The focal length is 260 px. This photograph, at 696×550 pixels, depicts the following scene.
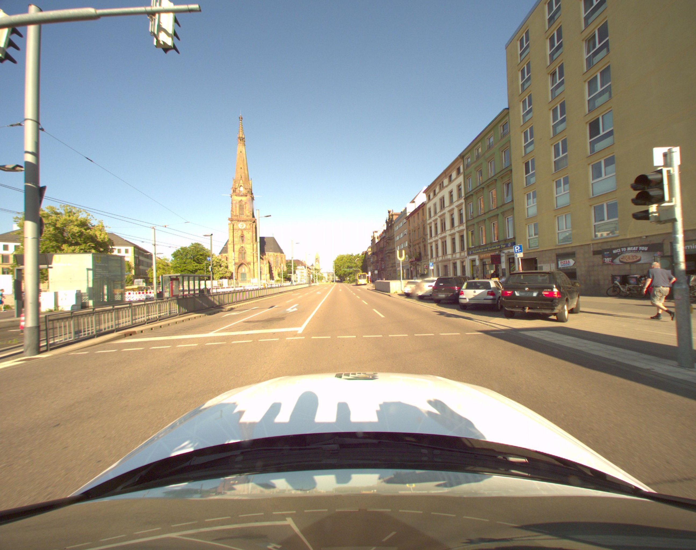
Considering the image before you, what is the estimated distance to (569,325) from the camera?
26.3 feet

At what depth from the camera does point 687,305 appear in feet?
14.1

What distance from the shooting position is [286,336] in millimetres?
7258

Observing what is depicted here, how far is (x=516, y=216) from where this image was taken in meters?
24.0

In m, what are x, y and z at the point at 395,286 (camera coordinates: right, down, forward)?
(4.52, 1.32, 27.55)

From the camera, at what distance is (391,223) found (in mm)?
78895

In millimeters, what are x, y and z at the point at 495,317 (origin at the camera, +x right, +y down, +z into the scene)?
(5406, 1627, 9871)

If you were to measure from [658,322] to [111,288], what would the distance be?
110 ft

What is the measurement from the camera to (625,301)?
12647mm

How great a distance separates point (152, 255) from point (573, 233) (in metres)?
36.3

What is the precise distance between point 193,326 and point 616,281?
21.7 meters

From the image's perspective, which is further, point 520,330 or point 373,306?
point 373,306

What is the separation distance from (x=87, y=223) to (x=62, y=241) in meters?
13.4

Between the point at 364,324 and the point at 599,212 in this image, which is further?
the point at 599,212

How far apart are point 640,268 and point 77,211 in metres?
95.6

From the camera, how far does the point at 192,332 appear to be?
885 cm

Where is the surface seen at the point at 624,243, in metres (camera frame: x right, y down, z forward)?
(15.80, -1.71, 15.12)

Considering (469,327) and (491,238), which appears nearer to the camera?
(469,327)

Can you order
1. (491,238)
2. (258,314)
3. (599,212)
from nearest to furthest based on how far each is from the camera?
1. (258,314)
2. (599,212)
3. (491,238)

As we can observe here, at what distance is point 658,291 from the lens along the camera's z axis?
8344 mm

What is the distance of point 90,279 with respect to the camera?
19.7 m

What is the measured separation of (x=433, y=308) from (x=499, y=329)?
5647mm

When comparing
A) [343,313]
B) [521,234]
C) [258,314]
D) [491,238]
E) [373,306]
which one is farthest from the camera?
[491,238]
